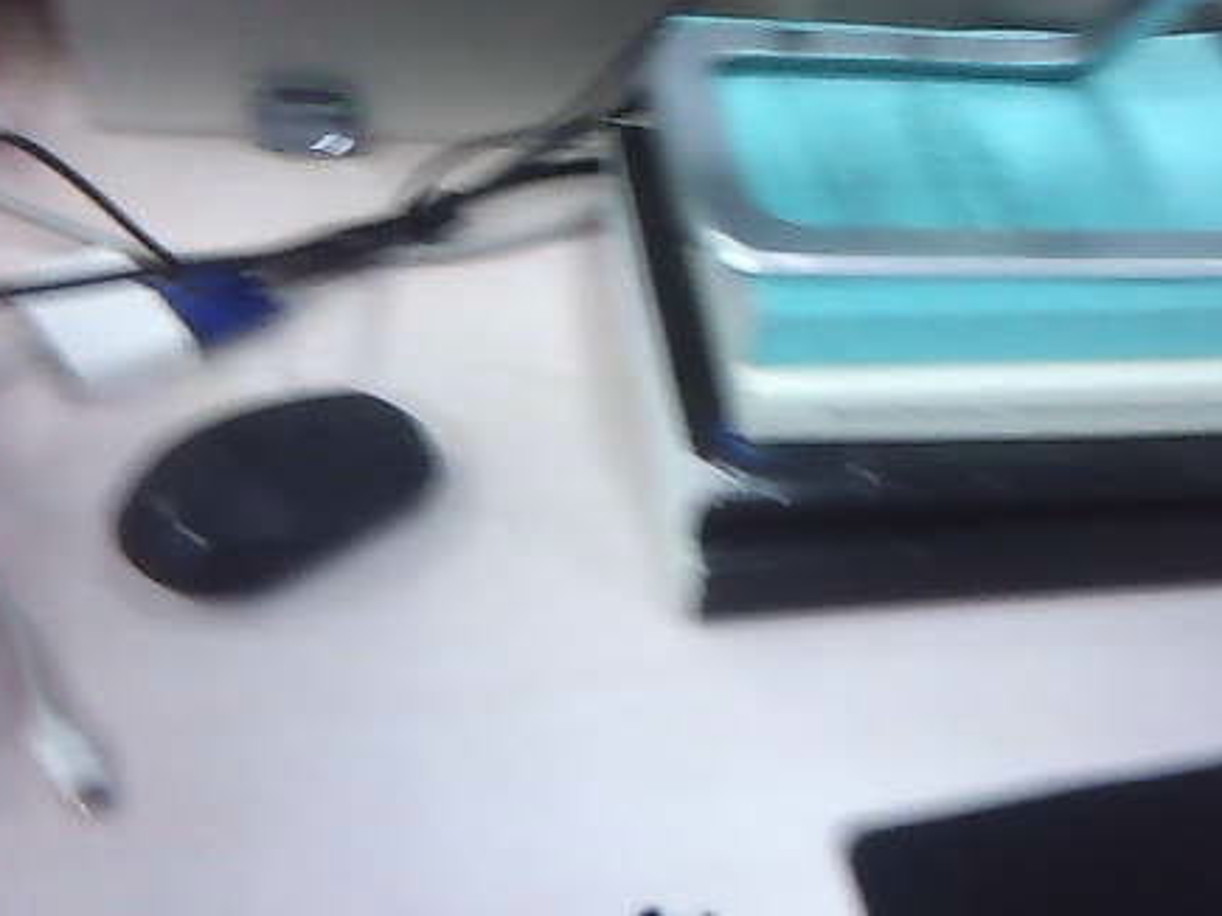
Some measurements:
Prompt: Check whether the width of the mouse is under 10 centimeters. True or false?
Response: true

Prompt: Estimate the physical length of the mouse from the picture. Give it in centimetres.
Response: 9.5 centimeters

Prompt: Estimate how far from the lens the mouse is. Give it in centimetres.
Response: 39.2 centimeters

